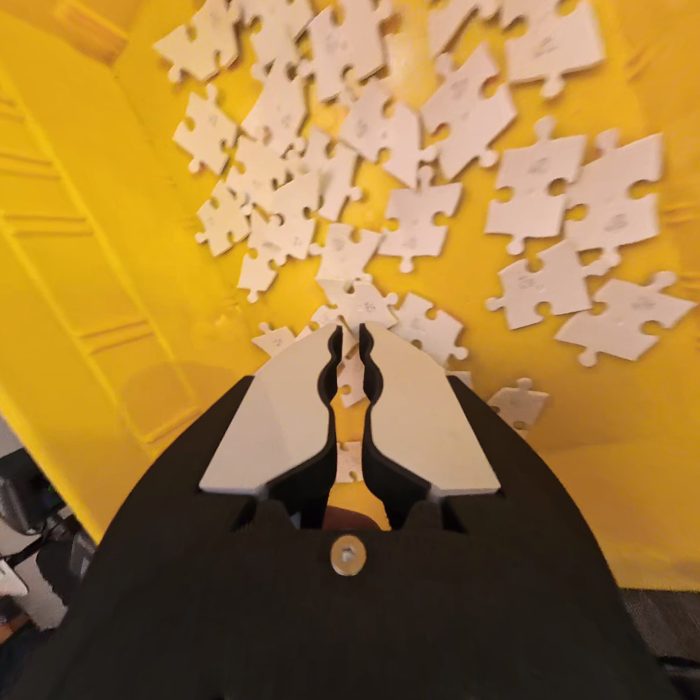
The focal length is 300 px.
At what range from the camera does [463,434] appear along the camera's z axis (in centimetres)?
7.4

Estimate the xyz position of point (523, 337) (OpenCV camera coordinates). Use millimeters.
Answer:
(73, -5, 123)

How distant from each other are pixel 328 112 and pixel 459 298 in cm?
9.4

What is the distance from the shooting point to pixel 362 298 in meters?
0.141

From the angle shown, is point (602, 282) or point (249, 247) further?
point (249, 247)

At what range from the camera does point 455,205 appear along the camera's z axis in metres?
0.115

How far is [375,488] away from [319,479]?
0.015m

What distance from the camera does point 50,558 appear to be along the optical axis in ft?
1.265

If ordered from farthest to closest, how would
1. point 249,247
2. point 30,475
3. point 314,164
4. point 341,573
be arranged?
1. point 30,475
2. point 249,247
3. point 314,164
4. point 341,573

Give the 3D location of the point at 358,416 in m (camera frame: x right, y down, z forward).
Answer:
(0.005, 0.038, 0.167)

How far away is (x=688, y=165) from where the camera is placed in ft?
0.276

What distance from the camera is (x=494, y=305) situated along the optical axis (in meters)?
0.122

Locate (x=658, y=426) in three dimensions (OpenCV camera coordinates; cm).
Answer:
(12.2, 3.0, 11.6)

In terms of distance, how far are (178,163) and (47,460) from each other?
0.143 m

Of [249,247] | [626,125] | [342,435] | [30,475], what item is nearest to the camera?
[626,125]

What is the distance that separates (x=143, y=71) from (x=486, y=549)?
226 millimetres

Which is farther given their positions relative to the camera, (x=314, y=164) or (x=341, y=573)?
(x=314, y=164)

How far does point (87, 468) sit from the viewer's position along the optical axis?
10.0 cm

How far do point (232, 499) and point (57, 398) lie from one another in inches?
3.28

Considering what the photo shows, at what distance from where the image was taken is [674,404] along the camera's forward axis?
112 mm

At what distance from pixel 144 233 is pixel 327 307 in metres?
0.091

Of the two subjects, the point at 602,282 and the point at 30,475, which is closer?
the point at 602,282

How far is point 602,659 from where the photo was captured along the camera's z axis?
0.039 meters
